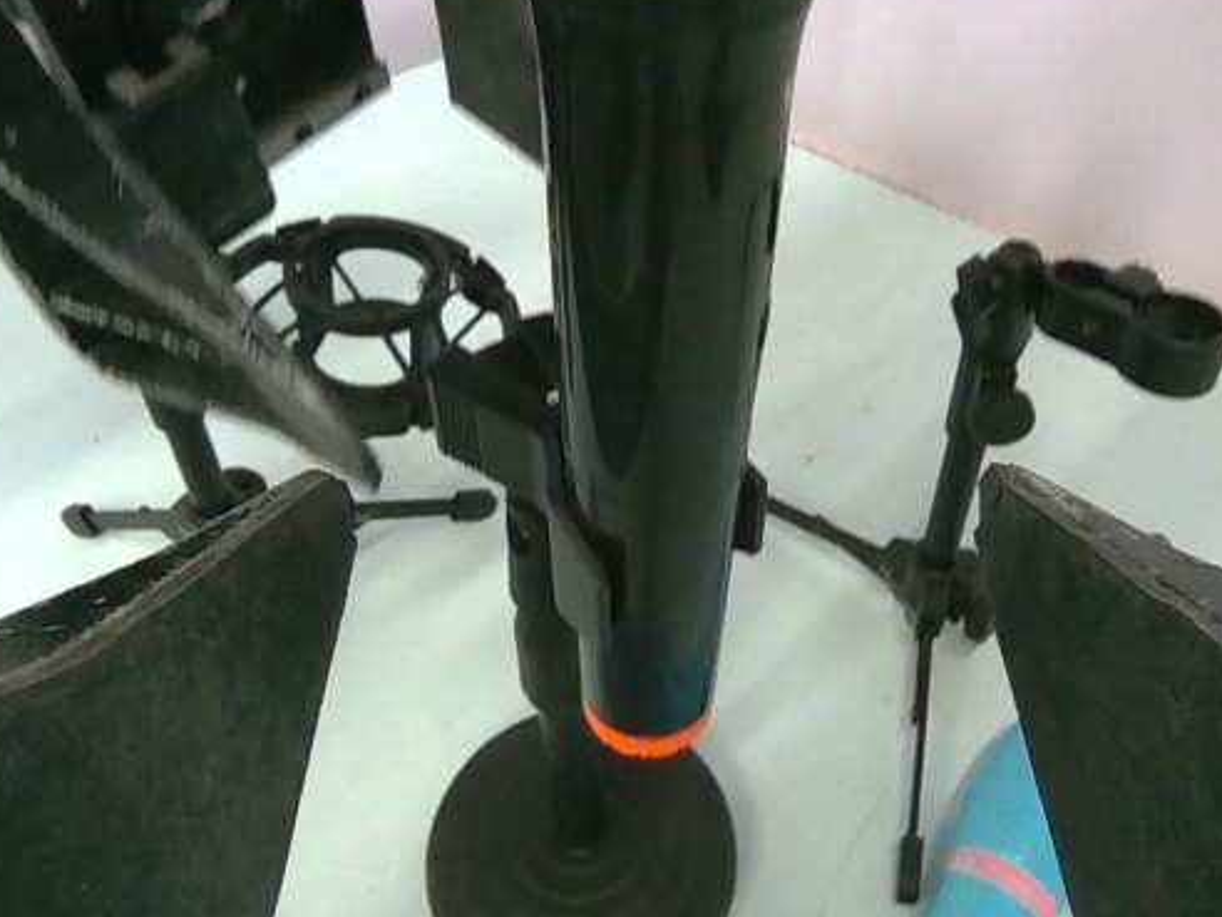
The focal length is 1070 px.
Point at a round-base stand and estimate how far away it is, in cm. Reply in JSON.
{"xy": [537, 898], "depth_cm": 36.2}
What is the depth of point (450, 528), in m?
0.504
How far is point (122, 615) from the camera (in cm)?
9.1
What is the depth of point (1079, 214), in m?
0.677
